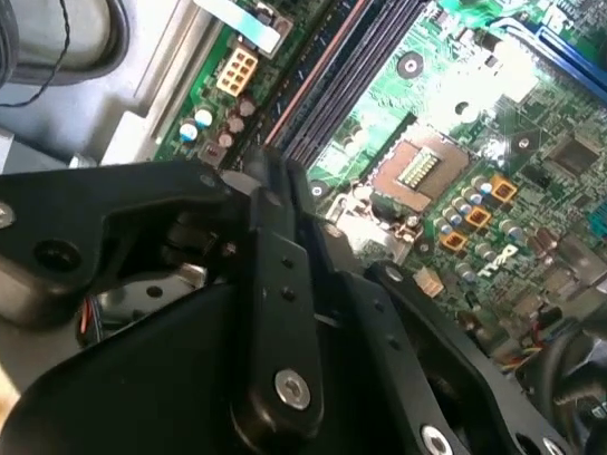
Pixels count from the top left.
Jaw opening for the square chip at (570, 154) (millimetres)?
15
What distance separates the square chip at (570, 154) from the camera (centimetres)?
22.2
